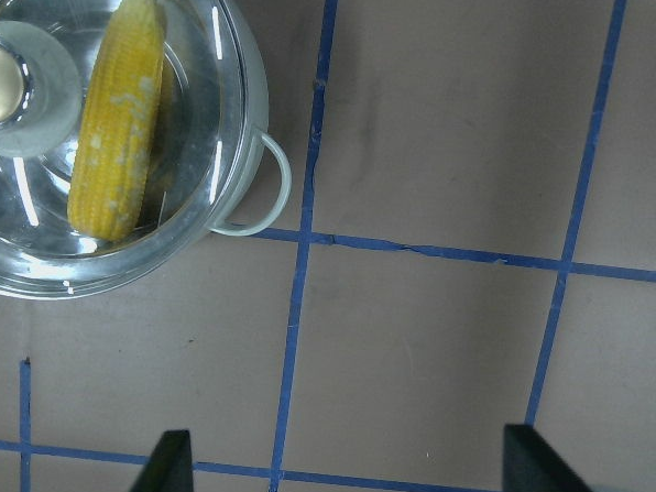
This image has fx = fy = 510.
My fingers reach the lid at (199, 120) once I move 0.093 m to the left, 0.137 m up and 0.238 m forward.
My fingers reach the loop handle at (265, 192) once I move 0.048 m to the left, 0.085 m up and 0.292 m forward.
